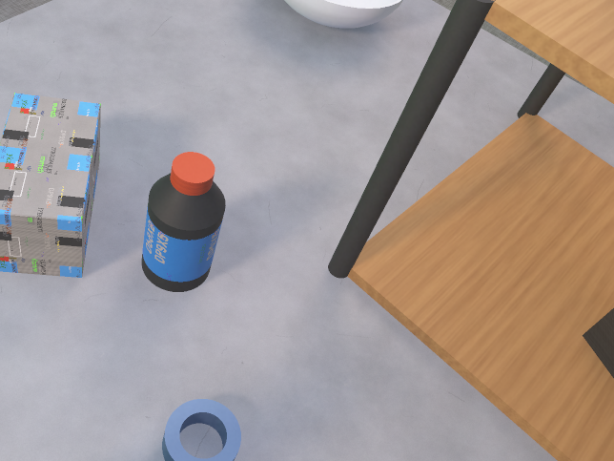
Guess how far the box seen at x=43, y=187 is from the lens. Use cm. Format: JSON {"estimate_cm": 46.3}
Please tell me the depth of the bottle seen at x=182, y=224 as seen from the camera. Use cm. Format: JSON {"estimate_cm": 46.1}
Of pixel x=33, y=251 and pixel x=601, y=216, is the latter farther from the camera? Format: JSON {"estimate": true}
